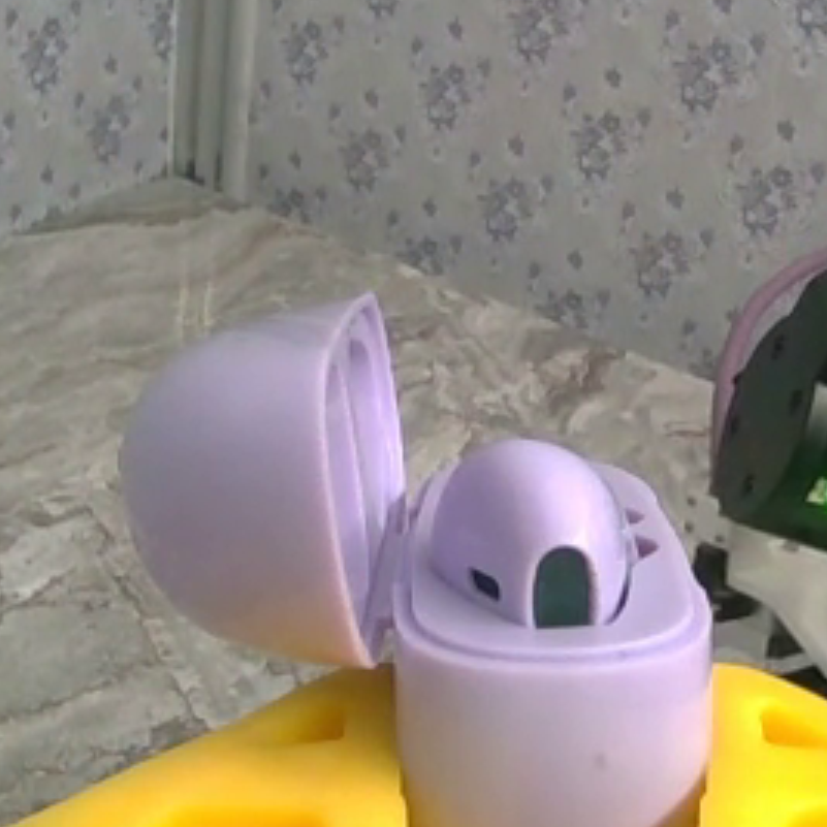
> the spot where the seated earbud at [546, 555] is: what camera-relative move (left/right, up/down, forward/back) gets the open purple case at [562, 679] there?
Left 1 millimeter, up 6 millimeters, forward 4 millimeters
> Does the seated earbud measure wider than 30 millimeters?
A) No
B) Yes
A)
